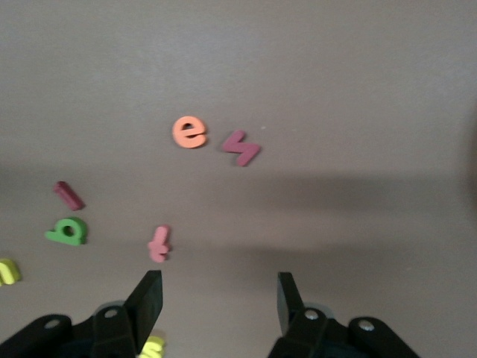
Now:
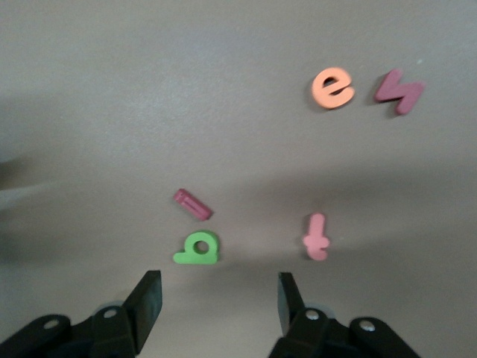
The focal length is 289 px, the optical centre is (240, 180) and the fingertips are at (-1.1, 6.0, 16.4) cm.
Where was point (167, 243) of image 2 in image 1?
[40, 222]
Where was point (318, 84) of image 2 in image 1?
[178, 127]
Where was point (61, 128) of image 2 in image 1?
out of view
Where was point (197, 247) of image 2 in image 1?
[65, 230]
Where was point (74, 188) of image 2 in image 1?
out of view
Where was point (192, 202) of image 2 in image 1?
[69, 194]
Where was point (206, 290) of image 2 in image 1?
[68, 264]
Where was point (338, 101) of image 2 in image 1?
[192, 143]
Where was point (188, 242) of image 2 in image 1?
[59, 224]
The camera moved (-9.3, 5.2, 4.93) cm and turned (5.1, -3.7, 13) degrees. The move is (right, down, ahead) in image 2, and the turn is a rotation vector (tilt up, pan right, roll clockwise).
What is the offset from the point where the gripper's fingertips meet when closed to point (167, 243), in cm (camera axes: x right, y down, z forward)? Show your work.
Match in image 1: (40, 222)
Lens distortion: small
Corrected for the turn = (40, 222) rotated by (-5.1, 3.7, -13) degrees = (79, 288)
Parallax in x = 79 − 167 = -88 px
Pixels from centre = 79 − 240 = -161 px
Depth = (focal length × move right − pixels from centre × move ahead) / parallax = (289 × (-9.3) − (-161) × 4.93) / (-88) = (-2687.7 − (-793.73)) / (-88) = -1893.97 / (-88) = 21.5 cm
Right of the camera = (x − centre x) × depth / focal length = (167 − 240) × 21.5 / 289 = -5.4 cm
Down from the camera = (y − centre y) × depth / focal length = (243 − 180) × 21.5 / 289 = 4.7 cm
Offset = (right, down, depth) − fingertips = (-5.4, 4.7, 21.5) − (-1.1, 6.0, 16.4) = (-4.3, -1.3, 5.1) cm
Between the fingers? no
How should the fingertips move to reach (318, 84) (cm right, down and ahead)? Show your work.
Match in image 1: (178, 127)
Lens distortion: small
Corrected for the turn = (178, 127) rotated by (-5.1, 3.7, -13) degrees = (190, 166)
Parallax in x = 190 − 318 = -128 px
Pixels from centre = 190 − 240 = -50 px
Depth = (focal length × move right − pixels from centre × move ahead) / parallax = (289 × (-9.3) − (-50) × 4.93) / (-128) = (-2687.7 − (-246.5)) / (-128) = -2441.2 / (-128) = 19.1 cm
Right of the camera = (x − centre x) × depth / focal length = (318 − 240) × 19.1 / 289 = 5.2 cm
Down from the camera = (y − centre y) × depth / focal length = (84 − 180) × 19.1 / 289 = -6.3 cm
Offset = (right, down, depth) − fingertips = (5.2, -6.3, 19.1) − (-1.1, 6.0, 16.4) = (6.3, -12.3, 2.7) cm
Between the fingers? no
